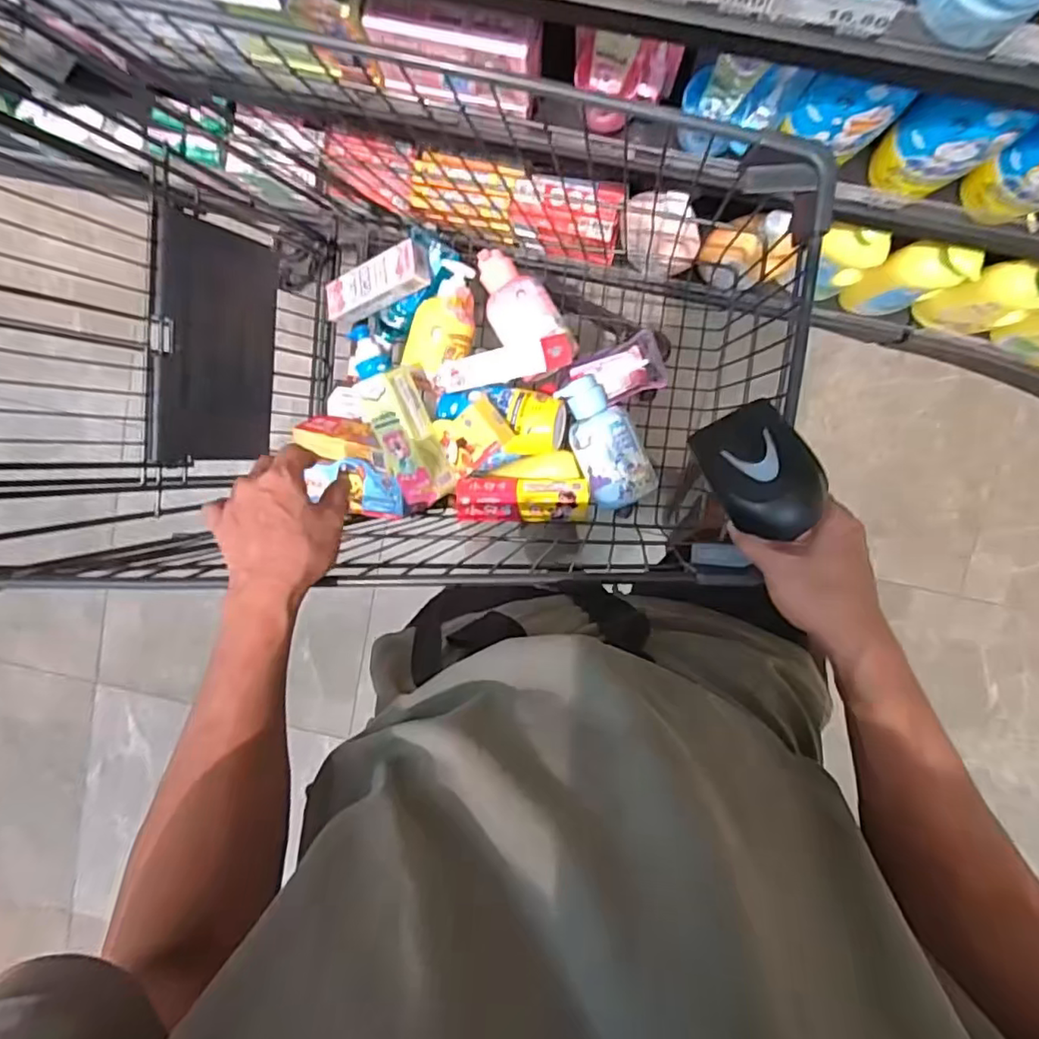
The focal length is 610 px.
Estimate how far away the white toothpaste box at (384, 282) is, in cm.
78.6
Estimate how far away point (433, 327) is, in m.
0.745
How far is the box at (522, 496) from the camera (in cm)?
74.5
